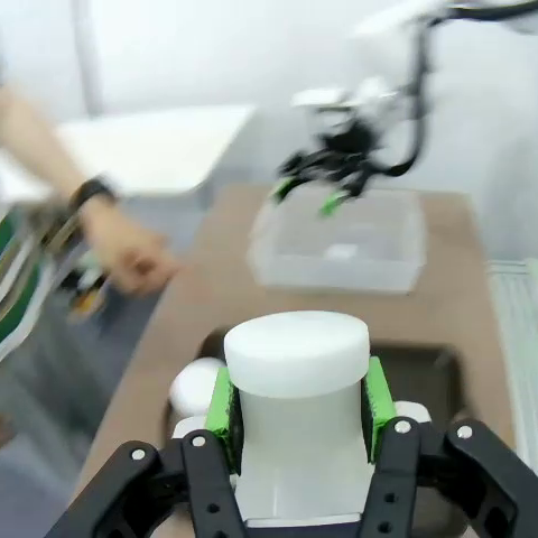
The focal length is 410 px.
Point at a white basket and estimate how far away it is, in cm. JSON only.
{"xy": [367, 247], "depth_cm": 77.0}
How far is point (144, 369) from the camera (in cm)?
60.2
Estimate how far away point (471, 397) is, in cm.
52.1
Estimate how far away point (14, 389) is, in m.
0.623
